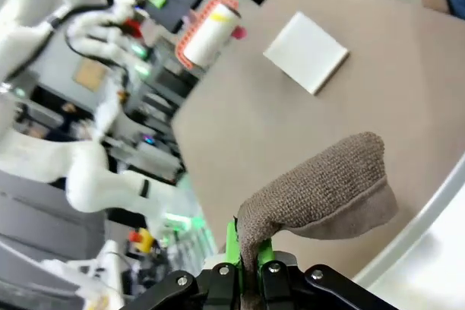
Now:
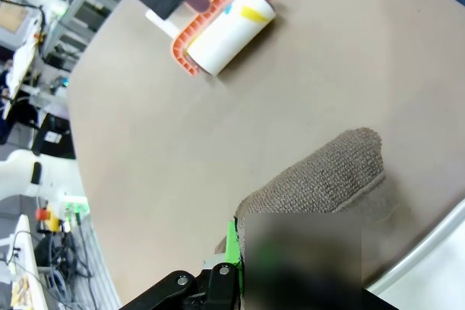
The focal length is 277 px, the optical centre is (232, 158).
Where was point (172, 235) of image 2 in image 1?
hidden
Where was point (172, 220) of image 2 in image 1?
hidden
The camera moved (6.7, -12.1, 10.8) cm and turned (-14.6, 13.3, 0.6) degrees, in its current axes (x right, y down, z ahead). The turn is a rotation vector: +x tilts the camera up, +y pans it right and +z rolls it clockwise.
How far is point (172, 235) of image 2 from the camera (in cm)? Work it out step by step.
Same point in image 1: hidden, so can't triangulate
Depth by eye ~ 29.7 cm
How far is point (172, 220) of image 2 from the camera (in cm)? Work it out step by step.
Same point in image 1: hidden, so can't triangulate
Depth by eye ~ 30.1 cm
